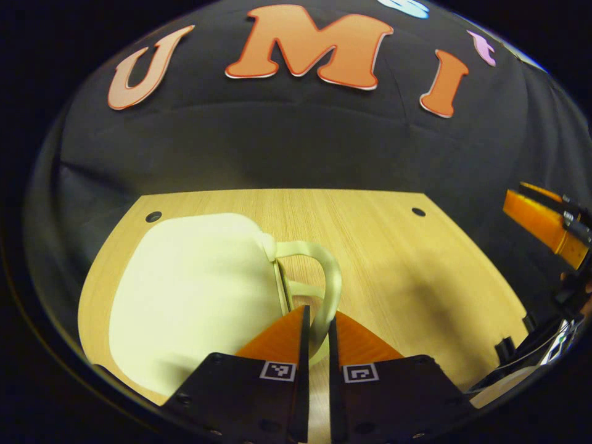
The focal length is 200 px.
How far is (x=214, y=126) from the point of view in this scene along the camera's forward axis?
1.382ft

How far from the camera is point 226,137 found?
451 mm

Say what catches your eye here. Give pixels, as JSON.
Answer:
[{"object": "case", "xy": [192, 296]}, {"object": "handle", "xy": [327, 290]}]

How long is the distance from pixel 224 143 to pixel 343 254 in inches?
17.25

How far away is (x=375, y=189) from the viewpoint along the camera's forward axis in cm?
63.4

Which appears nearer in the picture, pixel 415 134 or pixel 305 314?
pixel 305 314

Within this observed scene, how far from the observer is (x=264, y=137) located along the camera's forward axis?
0.469m

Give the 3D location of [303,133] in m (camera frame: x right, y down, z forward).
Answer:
(0.012, -0.264, 0.473)

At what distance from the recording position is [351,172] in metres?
0.582

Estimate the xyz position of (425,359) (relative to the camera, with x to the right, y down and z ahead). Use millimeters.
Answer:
(56, 72, 54)

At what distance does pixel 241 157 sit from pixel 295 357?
53.3 cm

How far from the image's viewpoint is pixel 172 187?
1.774 feet

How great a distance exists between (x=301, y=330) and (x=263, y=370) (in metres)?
0.049

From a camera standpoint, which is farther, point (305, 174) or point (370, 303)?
point (305, 174)

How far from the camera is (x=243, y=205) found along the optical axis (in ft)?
1.835

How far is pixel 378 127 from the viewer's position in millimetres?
453

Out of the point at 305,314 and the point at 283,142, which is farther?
the point at 283,142

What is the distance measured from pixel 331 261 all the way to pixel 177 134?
1.751 ft
